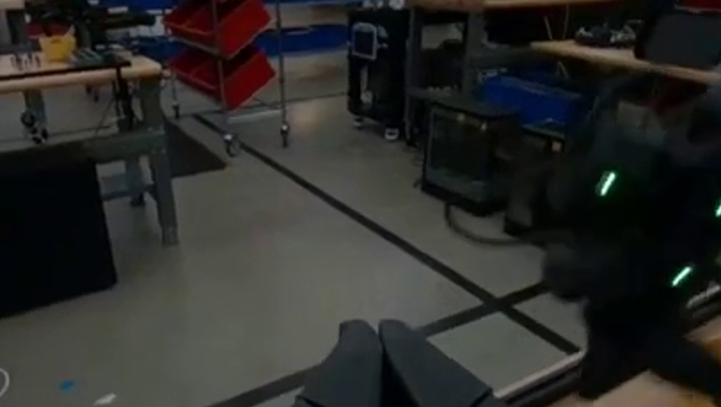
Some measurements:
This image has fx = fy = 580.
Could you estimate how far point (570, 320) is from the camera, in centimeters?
215.7 centimeters.

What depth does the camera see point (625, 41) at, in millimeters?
Maybe 3202 millimeters.

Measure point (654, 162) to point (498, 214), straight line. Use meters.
That's roughly 2.669 meters.

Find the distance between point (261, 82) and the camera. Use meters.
Approximately 3.812 meters.

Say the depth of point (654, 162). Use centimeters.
Somewhere near 42.2 centimeters.

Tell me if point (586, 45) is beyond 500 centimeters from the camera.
nope

